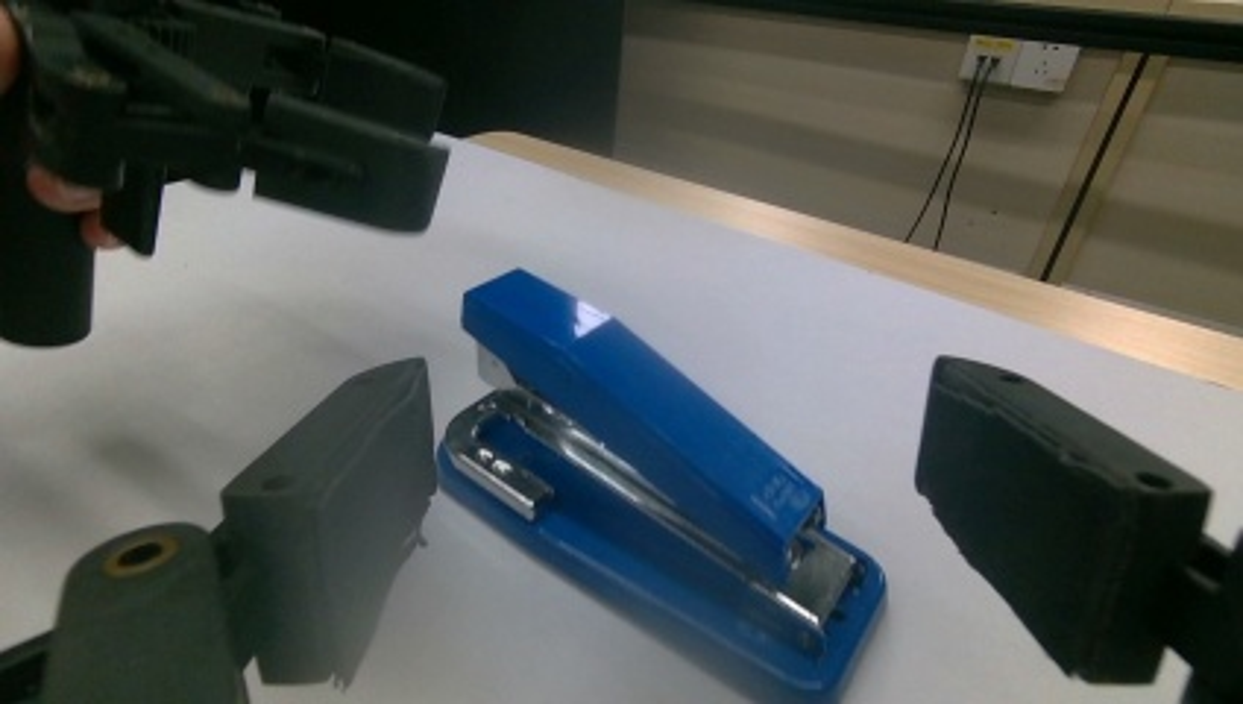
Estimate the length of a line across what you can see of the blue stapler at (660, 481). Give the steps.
True span ≈ 5.9 cm
Edges: (589, 587), (713, 402)
Span in the image = √((713 − 589)² + (587 − 402)²) = 223 px
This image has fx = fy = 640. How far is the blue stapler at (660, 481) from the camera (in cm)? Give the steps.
Distance from the camera = focal length × true span ÷ span in the image = 640 × 5.9 ÷ 223 = 16.9 cm
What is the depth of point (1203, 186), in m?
1.068
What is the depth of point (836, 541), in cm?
16.6
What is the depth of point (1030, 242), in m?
1.241
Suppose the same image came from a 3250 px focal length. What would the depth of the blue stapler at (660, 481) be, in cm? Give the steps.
Distance from the camera = focal length × true span ÷ span in the image = 3250 × 5.9 ÷ 223 = 86.0 cm
